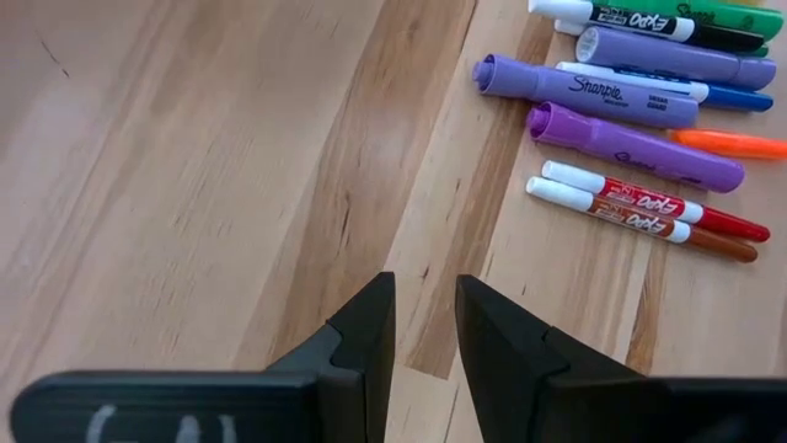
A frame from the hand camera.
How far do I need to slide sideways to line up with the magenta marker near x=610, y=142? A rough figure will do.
Right 95 millimetres
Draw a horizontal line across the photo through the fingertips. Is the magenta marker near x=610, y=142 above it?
Yes
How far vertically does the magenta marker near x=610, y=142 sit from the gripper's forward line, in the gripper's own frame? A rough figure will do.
Up 27 millimetres
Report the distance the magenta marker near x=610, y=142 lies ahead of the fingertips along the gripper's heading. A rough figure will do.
101 millimetres
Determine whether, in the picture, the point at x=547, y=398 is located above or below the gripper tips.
Below
